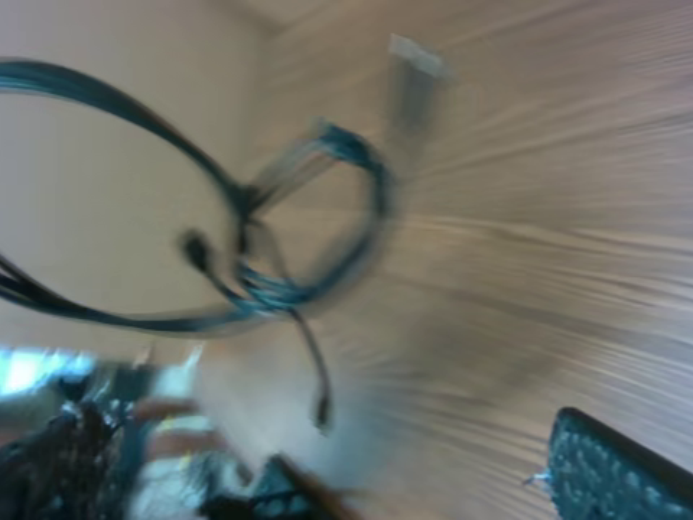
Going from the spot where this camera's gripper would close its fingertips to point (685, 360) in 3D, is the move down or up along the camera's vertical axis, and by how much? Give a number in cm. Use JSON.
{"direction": "down", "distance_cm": 3.2}

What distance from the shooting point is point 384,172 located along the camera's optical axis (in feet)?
1.997

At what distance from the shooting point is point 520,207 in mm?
437

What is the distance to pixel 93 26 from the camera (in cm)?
83.2

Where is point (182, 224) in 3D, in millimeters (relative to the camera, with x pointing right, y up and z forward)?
(-346, 75, 977)

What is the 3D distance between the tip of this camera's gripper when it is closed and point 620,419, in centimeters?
32.4

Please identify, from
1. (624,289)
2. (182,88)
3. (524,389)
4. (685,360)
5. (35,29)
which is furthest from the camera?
(182,88)

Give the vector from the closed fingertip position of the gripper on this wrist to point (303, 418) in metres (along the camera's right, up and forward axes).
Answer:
(-0.057, -0.182, 0.547)

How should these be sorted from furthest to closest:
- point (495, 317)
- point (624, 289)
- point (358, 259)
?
point (358, 259) > point (495, 317) > point (624, 289)

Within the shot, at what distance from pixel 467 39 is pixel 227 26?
24.74 inches

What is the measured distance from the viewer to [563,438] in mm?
91

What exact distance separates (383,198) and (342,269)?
112mm

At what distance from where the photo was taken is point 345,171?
68.1 cm

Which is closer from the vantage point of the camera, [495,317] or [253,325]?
[495,317]

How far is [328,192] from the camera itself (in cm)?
70.4

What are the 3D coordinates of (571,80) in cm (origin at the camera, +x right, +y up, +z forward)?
(20.1, 16.2, 42.2)

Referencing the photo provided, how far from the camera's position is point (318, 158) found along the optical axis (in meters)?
0.750

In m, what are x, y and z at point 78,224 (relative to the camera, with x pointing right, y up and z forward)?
(-0.503, 0.067, 0.863)

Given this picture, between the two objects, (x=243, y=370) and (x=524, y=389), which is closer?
(x=524, y=389)

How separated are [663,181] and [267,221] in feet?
2.051

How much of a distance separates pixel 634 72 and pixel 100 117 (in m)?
0.852

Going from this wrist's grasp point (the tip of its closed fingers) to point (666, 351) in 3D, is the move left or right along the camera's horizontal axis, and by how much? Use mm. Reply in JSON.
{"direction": "right", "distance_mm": 222}

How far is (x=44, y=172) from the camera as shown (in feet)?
2.688

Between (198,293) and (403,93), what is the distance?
637 millimetres

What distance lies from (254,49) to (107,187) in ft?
1.410

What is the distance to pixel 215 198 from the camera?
1.010m

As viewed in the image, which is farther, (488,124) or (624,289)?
(488,124)
